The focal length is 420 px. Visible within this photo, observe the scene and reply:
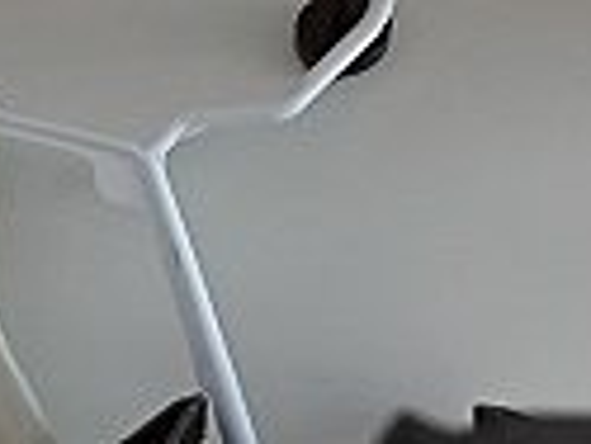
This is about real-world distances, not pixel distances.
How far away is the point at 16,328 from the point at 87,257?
42mm

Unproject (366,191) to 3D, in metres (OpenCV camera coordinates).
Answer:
(0.031, -0.013, 0.189)

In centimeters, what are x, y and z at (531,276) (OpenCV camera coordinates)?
(9.1, 2.1, 17.2)

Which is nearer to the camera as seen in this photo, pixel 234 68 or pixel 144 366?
pixel 144 366

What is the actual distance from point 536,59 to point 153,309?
209mm

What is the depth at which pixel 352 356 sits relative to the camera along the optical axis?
164 millimetres

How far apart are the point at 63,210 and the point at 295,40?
0.14 metres

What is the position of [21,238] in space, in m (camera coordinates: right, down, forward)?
(-0.129, 0.008, 0.190)

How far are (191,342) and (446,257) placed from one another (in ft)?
0.36

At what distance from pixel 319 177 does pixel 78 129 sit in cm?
12.4

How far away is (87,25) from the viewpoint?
23.8 centimetres

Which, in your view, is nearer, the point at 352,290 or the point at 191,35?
the point at 352,290

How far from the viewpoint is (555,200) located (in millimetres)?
182

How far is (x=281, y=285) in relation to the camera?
17.5cm

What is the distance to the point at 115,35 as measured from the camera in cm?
23.4

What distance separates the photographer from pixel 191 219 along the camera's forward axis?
0.19 metres

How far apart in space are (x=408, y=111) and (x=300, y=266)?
3.54 inches

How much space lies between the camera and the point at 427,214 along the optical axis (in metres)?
0.18

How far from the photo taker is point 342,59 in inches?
8.18

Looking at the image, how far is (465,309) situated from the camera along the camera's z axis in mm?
168

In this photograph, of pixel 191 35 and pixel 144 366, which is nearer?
pixel 144 366
